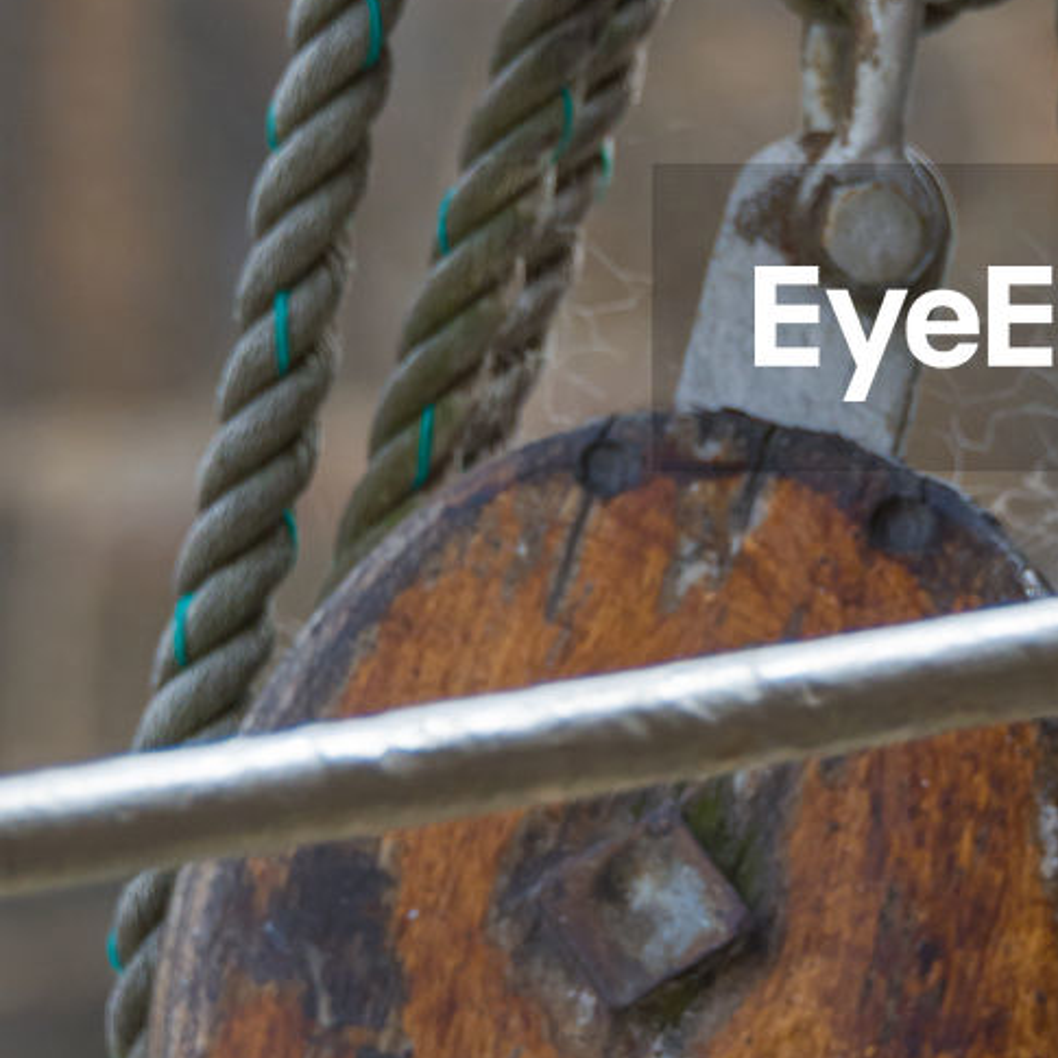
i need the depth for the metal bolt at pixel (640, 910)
About 688 millimeters from the camera.
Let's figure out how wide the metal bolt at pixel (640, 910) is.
Maybe 25 millimeters.
